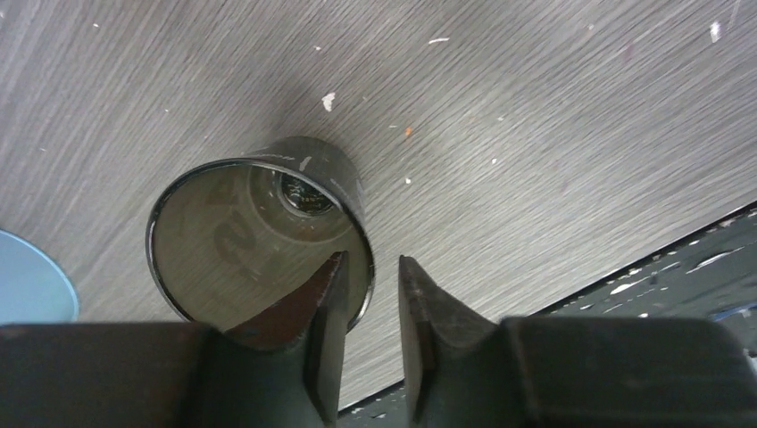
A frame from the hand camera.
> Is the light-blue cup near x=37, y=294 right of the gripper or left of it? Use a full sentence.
Measured against the claw, the light-blue cup near x=37, y=294 lies left.
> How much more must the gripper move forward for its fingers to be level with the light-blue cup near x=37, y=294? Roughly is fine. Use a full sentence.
The forward offset of the light-blue cup near x=37, y=294 from the gripper's fingertips along the gripper's axis is 0.05 meters.
